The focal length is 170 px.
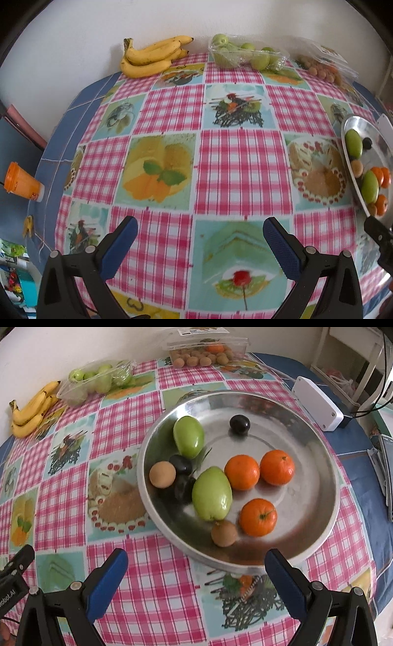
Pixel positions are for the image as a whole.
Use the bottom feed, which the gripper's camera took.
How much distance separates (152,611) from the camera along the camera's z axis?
130 millimetres

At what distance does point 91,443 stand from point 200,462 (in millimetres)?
183

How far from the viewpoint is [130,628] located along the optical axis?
12.0cm

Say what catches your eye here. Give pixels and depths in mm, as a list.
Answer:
- white box (317, 402): 213 mm
- round metal tray (325, 456): 166 mm

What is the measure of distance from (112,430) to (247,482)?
217mm

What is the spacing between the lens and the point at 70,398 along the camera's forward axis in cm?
25.4

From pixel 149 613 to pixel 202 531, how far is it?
10.3 centimetres

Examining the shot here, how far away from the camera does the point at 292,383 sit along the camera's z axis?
282 millimetres

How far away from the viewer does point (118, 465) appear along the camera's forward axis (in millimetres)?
206

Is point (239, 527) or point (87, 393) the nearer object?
point (239, 527)

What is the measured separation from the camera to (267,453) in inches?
6.76

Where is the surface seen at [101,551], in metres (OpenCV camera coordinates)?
(-0.107, 0.071, 0.160)

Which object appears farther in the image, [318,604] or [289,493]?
[289,493]

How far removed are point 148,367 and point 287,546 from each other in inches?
17.77

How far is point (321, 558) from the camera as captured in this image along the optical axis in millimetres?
141

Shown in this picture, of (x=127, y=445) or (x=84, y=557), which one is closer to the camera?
(x=84, y=557)

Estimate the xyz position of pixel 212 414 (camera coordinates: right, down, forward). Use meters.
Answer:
(0.023, -0.102, 0.223)

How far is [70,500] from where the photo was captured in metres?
0.190
